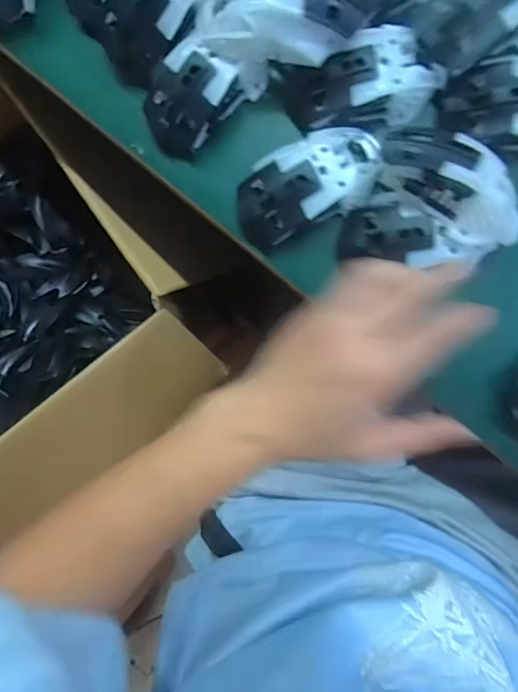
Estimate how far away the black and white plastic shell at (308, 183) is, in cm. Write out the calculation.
Opposite edges: (238, 223), (381, 142)
Physical size ≈ 12.7 cm
Size in the image = √((381 - 238)² + (223 - 142)²) = 164 px
Focal length ≈ 450 px
Distance from the camera = focal length · physical size / size in the image = 450 · 12.7 / 164 = 34.8 cm
